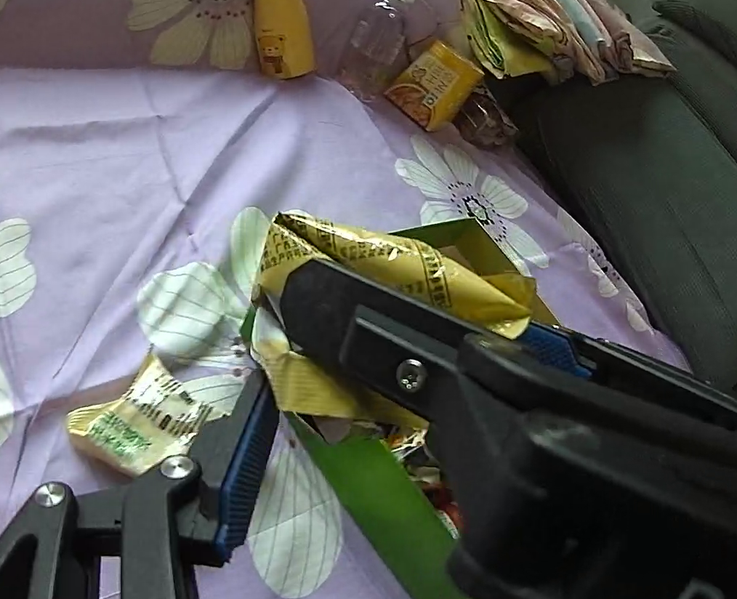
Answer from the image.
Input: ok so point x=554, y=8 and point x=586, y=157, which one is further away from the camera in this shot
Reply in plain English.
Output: Comparing how far point x=554, y=8 and point x=586, y=157 are from the camera, the farther is point x=586, y=157.
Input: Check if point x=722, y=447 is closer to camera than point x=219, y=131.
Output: Yes.
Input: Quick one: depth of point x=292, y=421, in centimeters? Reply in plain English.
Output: The range from the camera to point x=292, y=421 is 26.3 cm.
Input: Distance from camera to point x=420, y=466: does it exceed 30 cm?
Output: No.
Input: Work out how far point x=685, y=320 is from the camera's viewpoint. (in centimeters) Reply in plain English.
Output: Seen from the camera, point x=685, y=320 lies at a depth of 63.0 cm.
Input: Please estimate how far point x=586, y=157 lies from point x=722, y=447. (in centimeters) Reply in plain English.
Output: Straight-line distance, point x=586, y=157 to point x=722, y=447: 82.0 cm.
